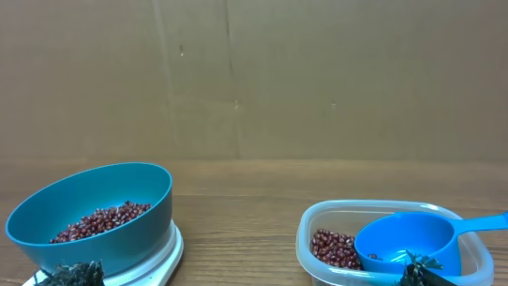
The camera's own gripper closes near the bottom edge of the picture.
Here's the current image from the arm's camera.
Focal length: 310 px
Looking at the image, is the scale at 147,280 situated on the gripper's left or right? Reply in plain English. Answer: To line up with the scale at 147,280, the gripper must shift left.
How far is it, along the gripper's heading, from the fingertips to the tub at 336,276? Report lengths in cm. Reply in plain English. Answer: Along the tool axis, the tub at 336,276 sits beyond the tool tip by 11.6 cm.
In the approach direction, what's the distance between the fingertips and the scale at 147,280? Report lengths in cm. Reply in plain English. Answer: Along where the gripper points, the separation between its tips and the scale at 147,280 is 17.0 cm.
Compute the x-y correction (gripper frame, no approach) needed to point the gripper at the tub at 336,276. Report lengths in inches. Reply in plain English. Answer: To line the gripper up with the tub at 336,276 in its own frame, it should move 2.6 in to the right and 4.4 in down.
